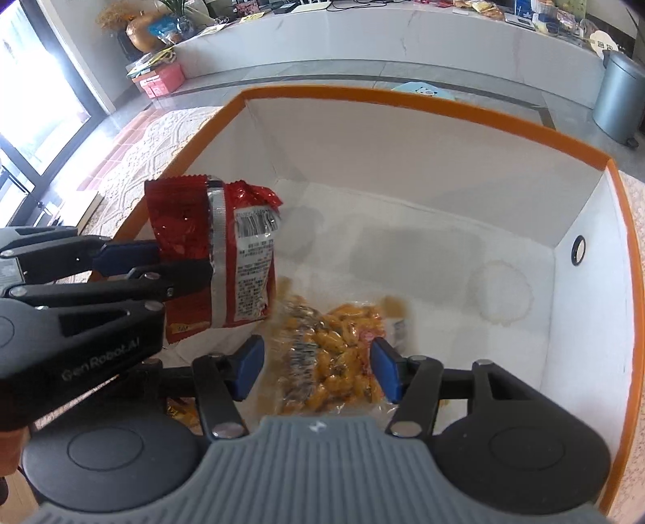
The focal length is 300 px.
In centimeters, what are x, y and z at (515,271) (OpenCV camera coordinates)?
(15.9, 0.0, 21.2)

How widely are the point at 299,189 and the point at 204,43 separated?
1833mm

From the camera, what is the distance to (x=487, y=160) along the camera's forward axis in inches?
6.80

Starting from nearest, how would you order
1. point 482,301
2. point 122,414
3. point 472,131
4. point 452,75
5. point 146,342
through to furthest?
point 122,414 → point 146,342 → point 472,131 → point 482,301 → point 452,75

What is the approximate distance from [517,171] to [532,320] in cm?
11.1

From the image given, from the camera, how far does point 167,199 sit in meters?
0.153

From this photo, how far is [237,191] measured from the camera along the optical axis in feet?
0.577

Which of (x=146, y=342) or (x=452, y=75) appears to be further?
(x=452, y=75)

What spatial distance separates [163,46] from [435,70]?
1806 mm

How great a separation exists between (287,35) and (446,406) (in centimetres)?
172.4

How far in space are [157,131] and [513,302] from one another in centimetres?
59.8

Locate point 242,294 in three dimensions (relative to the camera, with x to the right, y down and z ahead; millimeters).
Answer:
(-51, 14, 191)

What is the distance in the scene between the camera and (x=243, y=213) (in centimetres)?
17.6

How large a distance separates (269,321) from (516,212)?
0.694 feet

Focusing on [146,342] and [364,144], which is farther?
[364,144]

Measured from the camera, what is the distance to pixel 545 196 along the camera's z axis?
6.63 inches

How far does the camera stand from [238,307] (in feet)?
0.635

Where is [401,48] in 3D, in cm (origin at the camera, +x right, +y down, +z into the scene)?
(37.8, -106.0, 111.1)

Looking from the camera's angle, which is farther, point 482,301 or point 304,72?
point 304,72

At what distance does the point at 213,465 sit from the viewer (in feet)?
0.154

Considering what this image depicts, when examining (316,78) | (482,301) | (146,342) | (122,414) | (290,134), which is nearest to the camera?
(122,414)

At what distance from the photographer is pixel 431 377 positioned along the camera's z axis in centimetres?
8.1

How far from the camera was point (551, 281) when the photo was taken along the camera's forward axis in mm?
196
